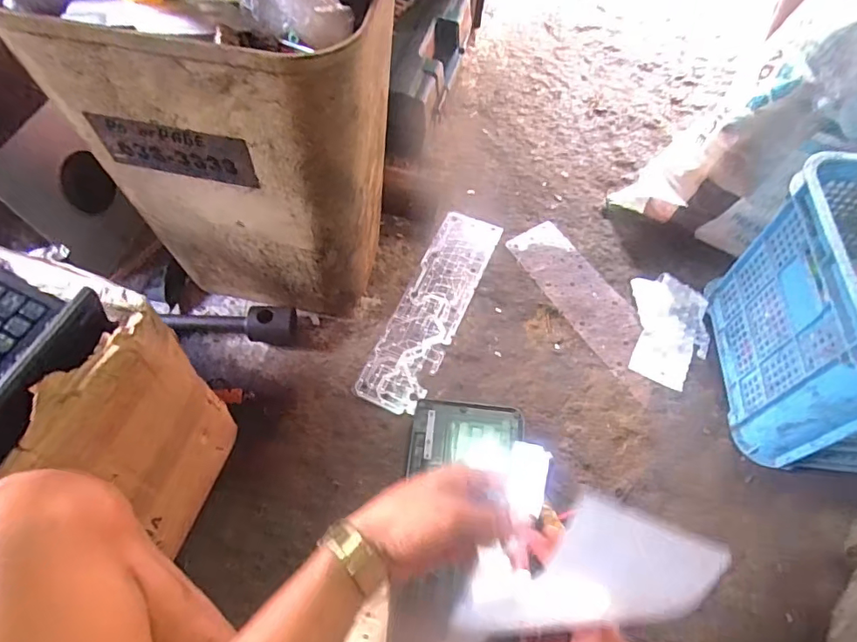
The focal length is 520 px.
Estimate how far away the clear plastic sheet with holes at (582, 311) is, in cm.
94.1
